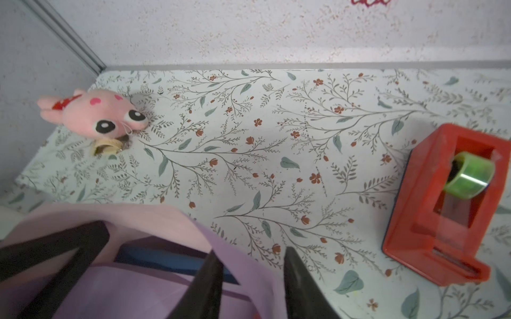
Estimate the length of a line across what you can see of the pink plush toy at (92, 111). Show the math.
True size: about 8.5 cm
Endpoints: (92, 89), (92, 138)
Apparent size = 138 - 89 = 49 px
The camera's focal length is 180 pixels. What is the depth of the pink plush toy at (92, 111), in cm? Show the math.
Distance = focal length * true size / apparent size = 180 * 8.5 / 49 = 31.2 cm
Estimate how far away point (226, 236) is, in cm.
25.6
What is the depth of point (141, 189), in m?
0.32
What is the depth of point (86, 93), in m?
0.33
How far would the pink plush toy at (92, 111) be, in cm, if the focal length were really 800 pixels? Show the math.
Distance = focal length * true size / apparent size = 800 * 8.5 / 49 = 138.8 cm
